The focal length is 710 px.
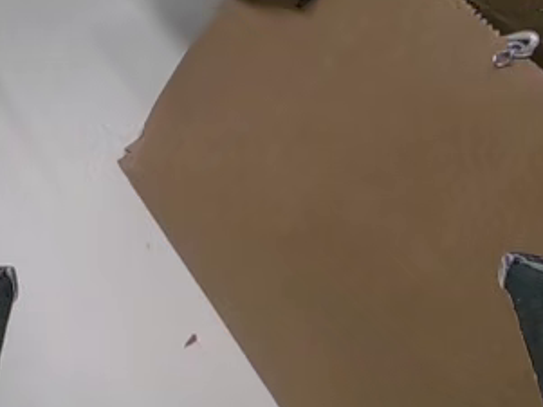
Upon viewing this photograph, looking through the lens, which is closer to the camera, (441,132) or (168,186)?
(441,132)

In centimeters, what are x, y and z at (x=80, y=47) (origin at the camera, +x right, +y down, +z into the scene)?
(-9.6, -7.8, 34.9)

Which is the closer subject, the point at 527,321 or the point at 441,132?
the point at 527,321

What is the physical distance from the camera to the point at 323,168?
0.247 meters

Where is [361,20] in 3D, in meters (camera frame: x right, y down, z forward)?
(0.029, -0.059, 0.233)

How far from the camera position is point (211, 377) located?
0.270 metres

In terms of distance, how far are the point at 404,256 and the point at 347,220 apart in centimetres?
2.5

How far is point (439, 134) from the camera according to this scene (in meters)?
0.216

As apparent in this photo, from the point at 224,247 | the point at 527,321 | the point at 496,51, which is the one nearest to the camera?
the point at 527,321

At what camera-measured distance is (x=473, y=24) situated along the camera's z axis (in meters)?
0.207

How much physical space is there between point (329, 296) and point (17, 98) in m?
0.179

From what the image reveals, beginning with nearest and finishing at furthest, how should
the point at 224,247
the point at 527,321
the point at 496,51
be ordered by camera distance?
the point at 527,321, the point at 496,51, the point at 224,247

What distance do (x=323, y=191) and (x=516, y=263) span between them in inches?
5.67

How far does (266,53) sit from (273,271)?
80 millimetres

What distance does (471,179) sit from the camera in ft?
0.684

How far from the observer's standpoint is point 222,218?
28.1 cm

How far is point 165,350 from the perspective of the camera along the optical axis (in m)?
0.272

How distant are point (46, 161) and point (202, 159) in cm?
7.7

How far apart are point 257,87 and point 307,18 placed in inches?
1.25

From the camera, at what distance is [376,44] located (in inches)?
9.05

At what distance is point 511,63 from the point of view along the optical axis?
20.0cm

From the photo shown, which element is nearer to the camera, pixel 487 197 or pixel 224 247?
pixel 487 197

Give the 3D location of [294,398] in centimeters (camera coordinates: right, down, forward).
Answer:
(0.8, 7.3, 26.5)
